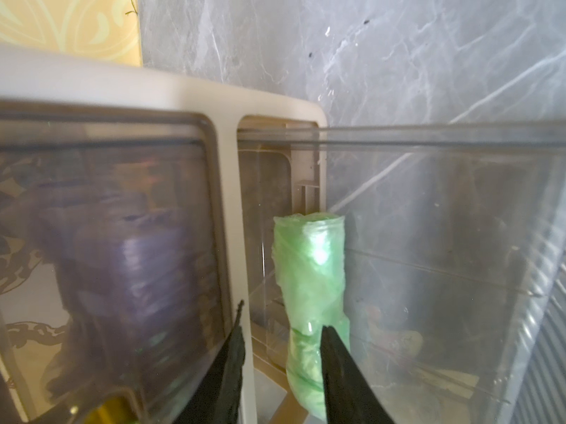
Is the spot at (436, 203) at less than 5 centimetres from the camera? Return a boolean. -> False
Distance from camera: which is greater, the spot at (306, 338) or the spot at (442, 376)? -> The spot at (442, 376) is the farther one.
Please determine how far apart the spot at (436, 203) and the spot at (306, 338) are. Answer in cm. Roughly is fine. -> 9 centimetres or so.
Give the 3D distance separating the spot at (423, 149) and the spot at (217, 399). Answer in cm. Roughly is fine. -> That's roughly 13 centimetres.
